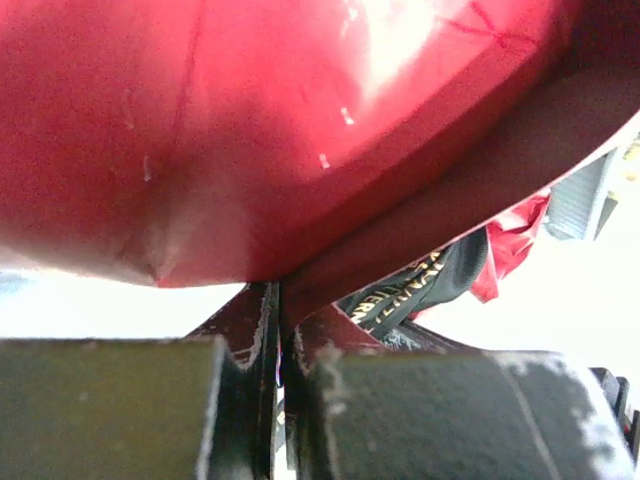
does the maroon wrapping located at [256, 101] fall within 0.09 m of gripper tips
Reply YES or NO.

YES

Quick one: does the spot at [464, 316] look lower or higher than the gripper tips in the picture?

lower

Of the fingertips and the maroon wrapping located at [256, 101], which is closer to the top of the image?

the maroon wrapping located at [256, 101]

